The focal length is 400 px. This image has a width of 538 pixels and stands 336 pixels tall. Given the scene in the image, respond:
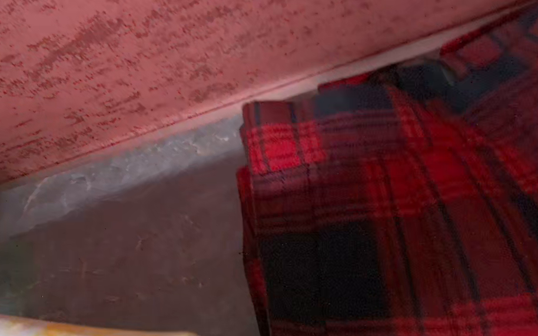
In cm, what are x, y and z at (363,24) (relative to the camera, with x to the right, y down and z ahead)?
(7.6, -11.3, 34.4)

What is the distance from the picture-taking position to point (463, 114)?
9.29 inches

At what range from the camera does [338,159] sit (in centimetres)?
21.4

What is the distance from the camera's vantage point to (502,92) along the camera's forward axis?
0.224 meters

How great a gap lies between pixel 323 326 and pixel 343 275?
24 millimetres

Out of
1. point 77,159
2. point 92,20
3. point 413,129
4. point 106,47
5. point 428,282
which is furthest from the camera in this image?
point 77,159

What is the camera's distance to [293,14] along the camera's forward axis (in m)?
0.330

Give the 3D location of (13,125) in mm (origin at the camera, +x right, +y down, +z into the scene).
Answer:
(-299, -47, 425)

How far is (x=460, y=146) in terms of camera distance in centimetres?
21.8

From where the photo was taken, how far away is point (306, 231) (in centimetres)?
20.9

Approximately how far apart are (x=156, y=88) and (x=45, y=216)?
201 mm

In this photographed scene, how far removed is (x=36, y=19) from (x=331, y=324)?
31.4cm

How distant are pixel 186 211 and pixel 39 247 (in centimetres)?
19.6

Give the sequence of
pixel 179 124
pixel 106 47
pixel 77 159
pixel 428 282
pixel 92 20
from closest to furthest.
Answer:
1. pixel 428 282
2. pixel 92 20
3. pixel 106 47
4. pixel 179 124
5. pixel 77 159

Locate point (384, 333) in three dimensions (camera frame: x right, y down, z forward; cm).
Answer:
(4.9, 6.8, 18.9)

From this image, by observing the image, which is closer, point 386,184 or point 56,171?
point 386,184

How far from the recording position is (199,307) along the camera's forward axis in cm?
31.2

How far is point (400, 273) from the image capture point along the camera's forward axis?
189mm

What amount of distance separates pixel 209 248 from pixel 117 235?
109mm

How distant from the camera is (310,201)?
21.1cm

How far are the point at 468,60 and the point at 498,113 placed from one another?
0.039m

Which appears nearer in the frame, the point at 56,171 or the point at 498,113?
the point at 498,113

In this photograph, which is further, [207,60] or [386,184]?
[207,60]
